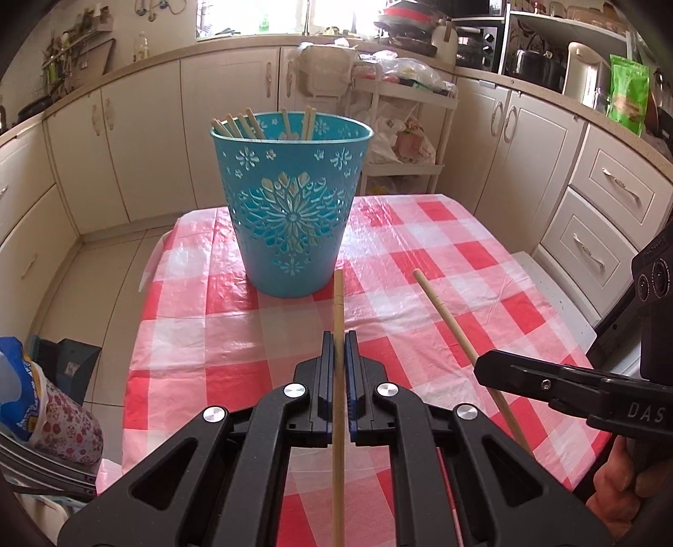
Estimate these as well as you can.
the surface at (204, 153) camera distance: 0.856m
nearer of the surface at (204, 205) and the surface at (173, 318): The surface at (173, 318)
the surface at (124, 230) distance from viewpoint: 0.939m
3D distance between the surface at (204, 153) and the surface at (286, 223): 0.929m
the surface at (422, 378) depth from viewpoint: 0.203m
the surface at (286, 223) distance to camera: 0.190m
the surface at (142, 302) distance from viewpoint: 0.725m
